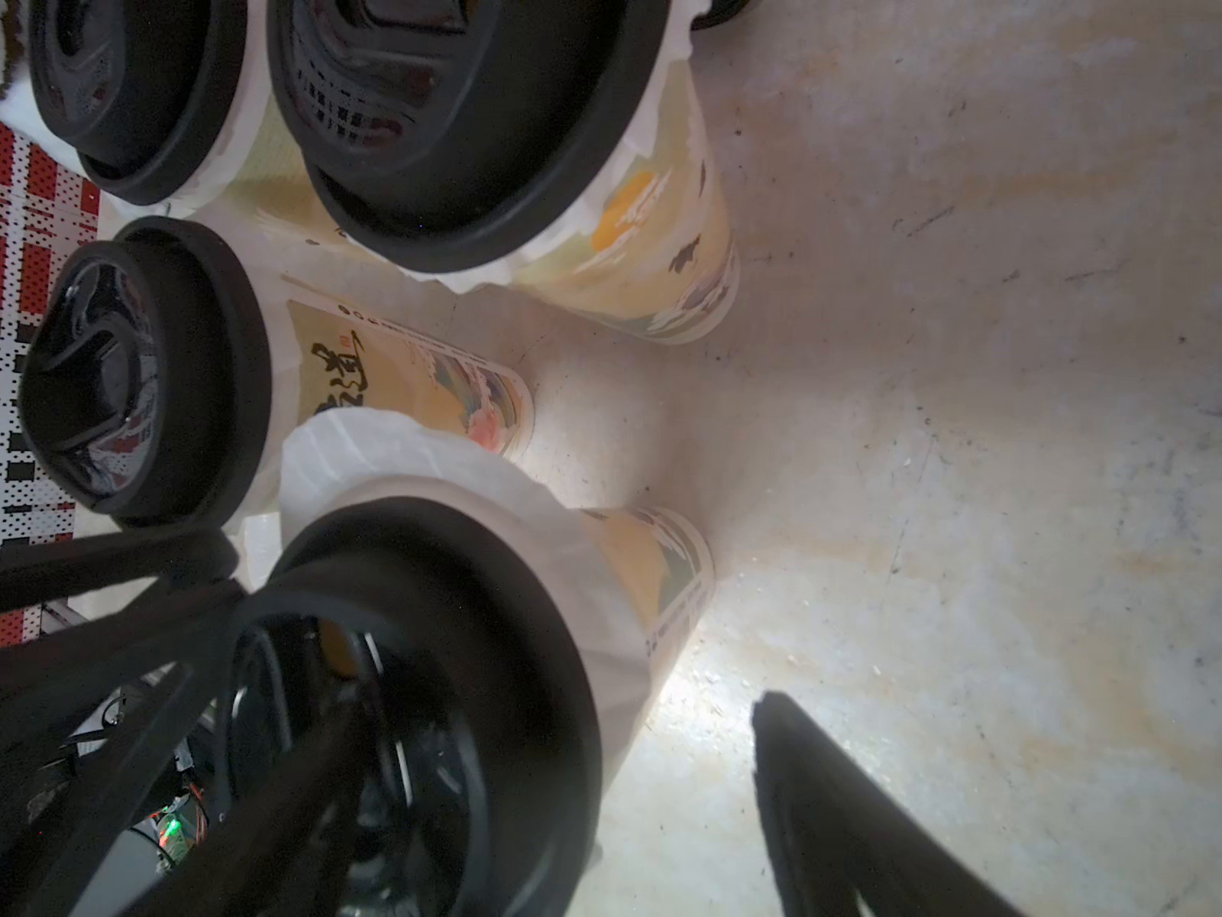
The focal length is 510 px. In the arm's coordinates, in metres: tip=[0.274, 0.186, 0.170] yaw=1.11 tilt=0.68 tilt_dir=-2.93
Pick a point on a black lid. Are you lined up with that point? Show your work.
Black lid: pixel (135, 65)
Spot straight below the gripper: (559, 743)
Offset right in the picture ~ -0.123 m
Offset up in the picture ~ 0.150 m
Picture right, in the arm's axes = (cos(yaw), sin(yaw)) = (cos(1.11), sin(1.11)) = (0.445, 0.896)
Picture up, in the arm's axes = (-sin(yaw), cos(yaw)) = (-0.896, 0.445)
Move = offset right * picture right + offset up * picture up = -0.123 * (0.445, 0.896) + 0.150 * (-0.896, 0.445) = (-0.189, -0.043) m
Goal = tip + move = (0.274, 0.186) + (-0.189, -0.043) = (0.085, 0.143) m
Distance to move = sqrt((-0.189)**2 + (-0.043)**2) = 0.194 m
Lined up (within 0.02 m)? 0.194 >= 0.02, so no
